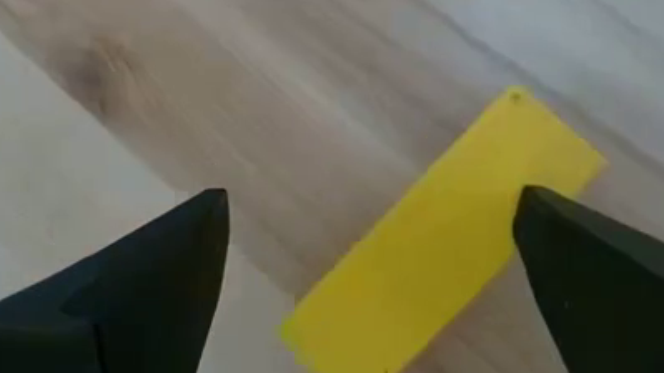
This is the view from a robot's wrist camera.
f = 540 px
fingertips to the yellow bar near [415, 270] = 0.014 meters.
